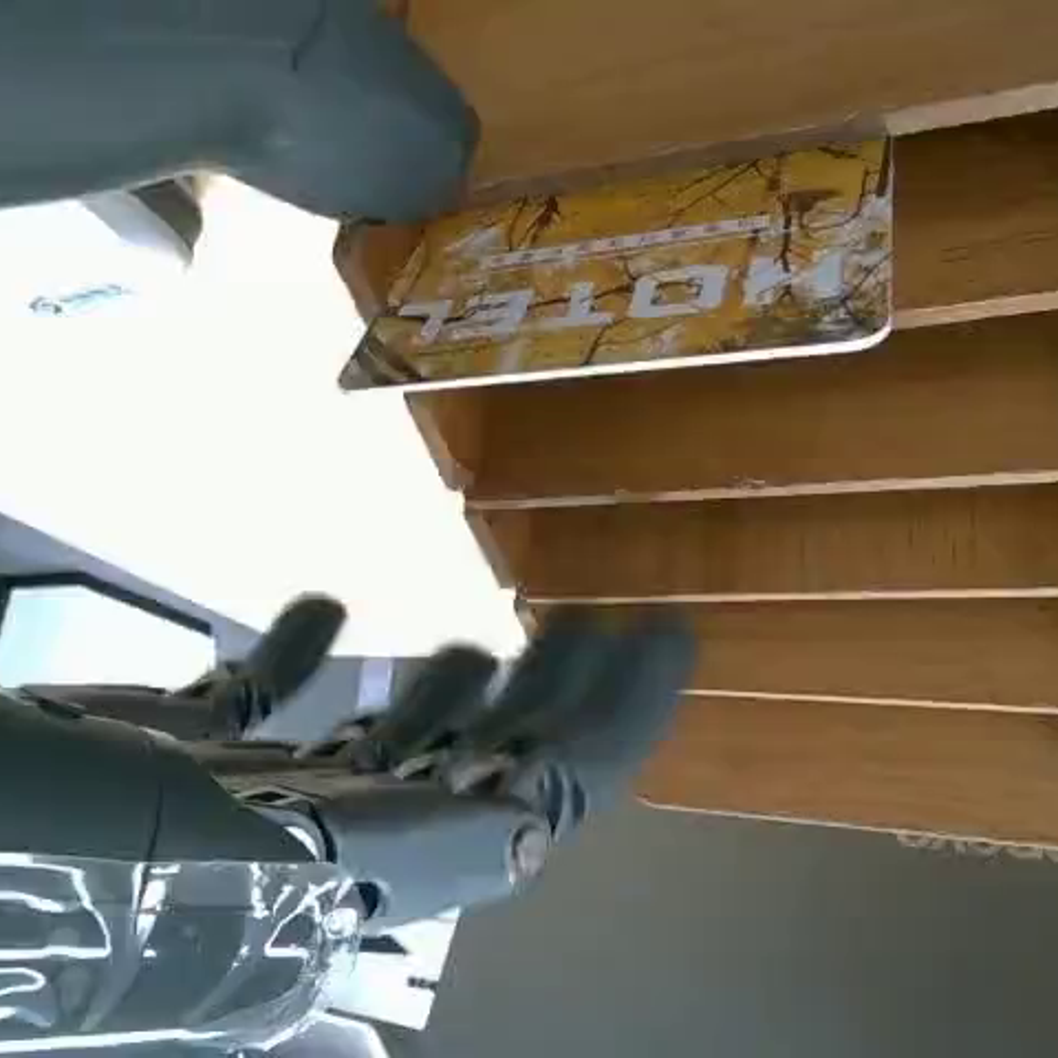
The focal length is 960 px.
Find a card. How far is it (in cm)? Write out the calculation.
Position in the image: (646, 258)
Edges: (389, 288), (891, 241)
Apparent size = √((891 - 389)² + (288 - 241)²) = 504 px
Physical size ≈ 5.5 cm
Distance = focal length × physical size / apparent size = 960 × 5.5 / 504 = 10.5 cm
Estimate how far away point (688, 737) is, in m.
0.208
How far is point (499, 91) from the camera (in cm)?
12.7
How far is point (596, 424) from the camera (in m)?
0.160
